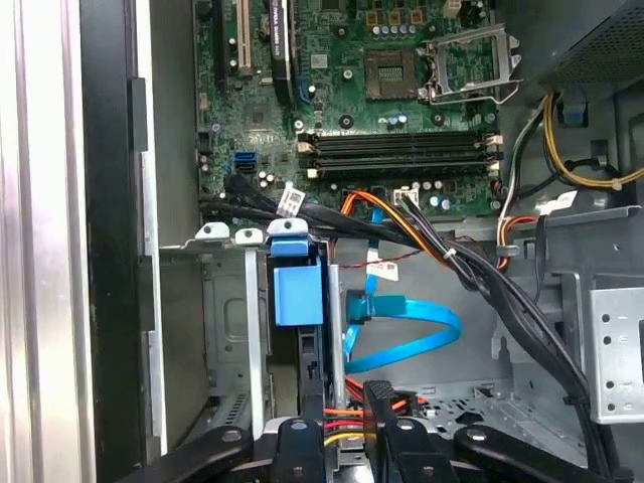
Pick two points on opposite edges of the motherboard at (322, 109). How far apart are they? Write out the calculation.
True size ≈ 24.3 cm
Edge pixels: (197, 109), (496, 109)
Apparent size = 496 − 197 = 299 px
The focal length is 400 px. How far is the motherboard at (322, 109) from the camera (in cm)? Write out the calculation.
Distance from the camera = focal length × true size / apparent size = 400 × 24.3 / 299 = 32.5 cm
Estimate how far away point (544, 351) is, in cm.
21.4
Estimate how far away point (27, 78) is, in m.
0.337
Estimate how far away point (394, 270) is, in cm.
28.3
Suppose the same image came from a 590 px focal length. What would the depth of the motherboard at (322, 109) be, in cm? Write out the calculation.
Distance from the camera = focal length × true size / apparent size = 590 × 24.3 / 299 = 47.9 cm
